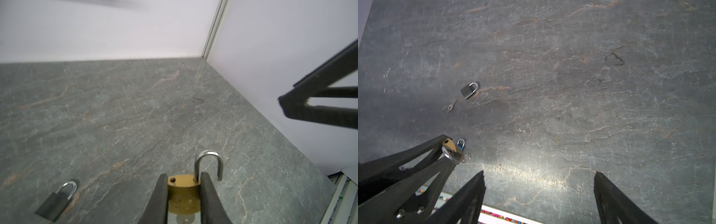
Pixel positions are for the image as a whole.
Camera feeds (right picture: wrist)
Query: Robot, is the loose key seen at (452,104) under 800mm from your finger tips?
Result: Yes
